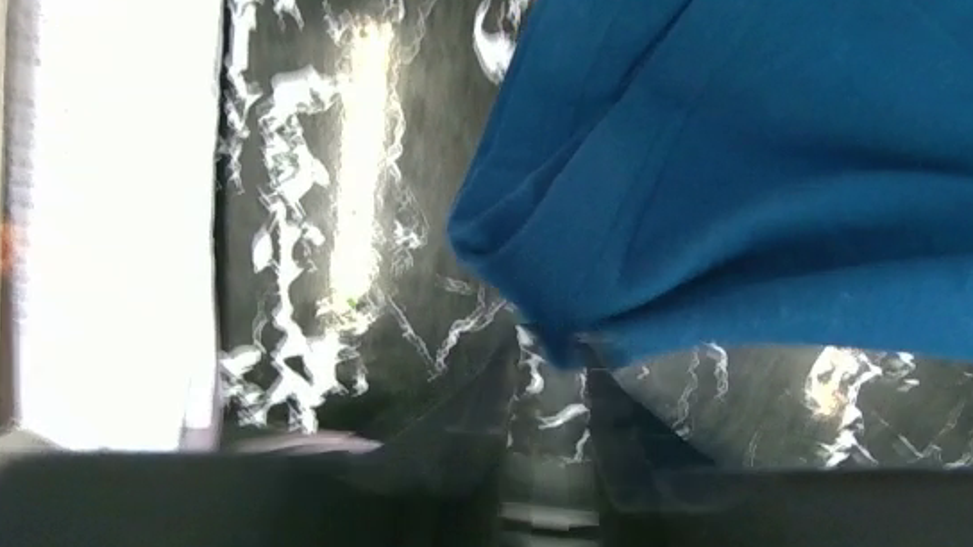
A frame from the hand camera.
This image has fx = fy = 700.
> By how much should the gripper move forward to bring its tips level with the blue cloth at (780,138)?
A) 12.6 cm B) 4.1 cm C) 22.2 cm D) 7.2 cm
A) 12.6 cm
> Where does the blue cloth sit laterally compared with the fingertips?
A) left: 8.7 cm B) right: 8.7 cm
B) right: 8.7 cm
